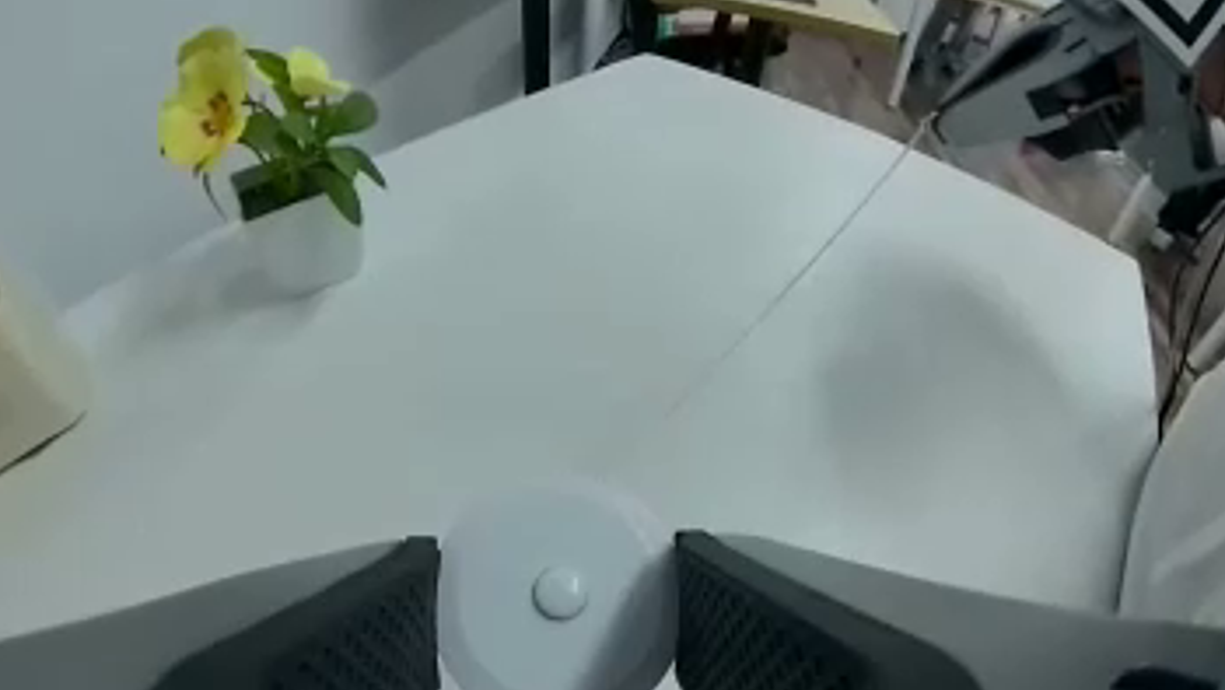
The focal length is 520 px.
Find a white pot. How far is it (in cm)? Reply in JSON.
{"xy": [306, 246], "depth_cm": 28.9}
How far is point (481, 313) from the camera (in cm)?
30.6
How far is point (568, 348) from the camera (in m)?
0.29
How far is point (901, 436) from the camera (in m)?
0.24
